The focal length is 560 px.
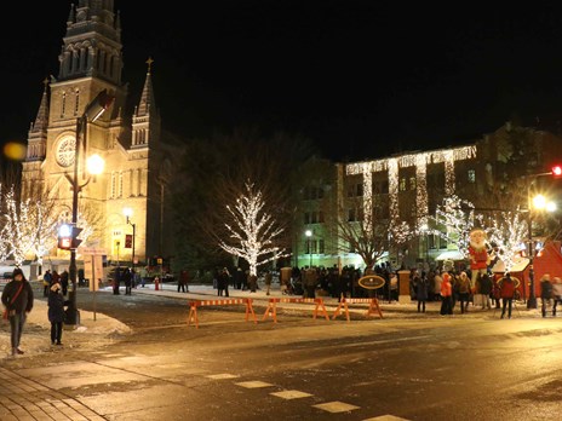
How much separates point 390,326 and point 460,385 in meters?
9.89

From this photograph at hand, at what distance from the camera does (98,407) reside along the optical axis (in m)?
7.28

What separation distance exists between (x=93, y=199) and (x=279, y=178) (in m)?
30.3

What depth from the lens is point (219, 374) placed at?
9616 mm

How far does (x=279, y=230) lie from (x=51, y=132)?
1810 inches

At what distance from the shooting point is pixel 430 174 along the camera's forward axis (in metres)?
53.1

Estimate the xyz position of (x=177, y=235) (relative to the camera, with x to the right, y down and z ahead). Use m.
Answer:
(-10.53, 2.53, 57.42)

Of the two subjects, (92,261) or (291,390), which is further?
(92,261)

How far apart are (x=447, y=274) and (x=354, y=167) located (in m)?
37.4

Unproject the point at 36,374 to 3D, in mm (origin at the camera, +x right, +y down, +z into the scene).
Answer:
(-4274, 2880, 9998)

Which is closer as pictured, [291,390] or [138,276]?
[291,390]

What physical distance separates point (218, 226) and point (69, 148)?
3698 cm

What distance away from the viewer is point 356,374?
30.8ft

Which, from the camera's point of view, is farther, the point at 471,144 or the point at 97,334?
the point at 471,144

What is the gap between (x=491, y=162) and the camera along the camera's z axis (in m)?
52.9

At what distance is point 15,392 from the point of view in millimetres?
8408

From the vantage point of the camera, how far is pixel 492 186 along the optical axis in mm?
40208

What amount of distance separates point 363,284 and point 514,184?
18313 mm

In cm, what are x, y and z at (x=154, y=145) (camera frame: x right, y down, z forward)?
(-1626, -834, 7268)

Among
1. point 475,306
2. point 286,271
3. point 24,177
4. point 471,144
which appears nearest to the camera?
point 475,306

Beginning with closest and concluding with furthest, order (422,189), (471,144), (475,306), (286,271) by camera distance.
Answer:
(475,306) < (286,271) < (422,189) < (471,144)

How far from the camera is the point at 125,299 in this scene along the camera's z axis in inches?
1276

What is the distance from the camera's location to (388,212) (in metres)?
40.8
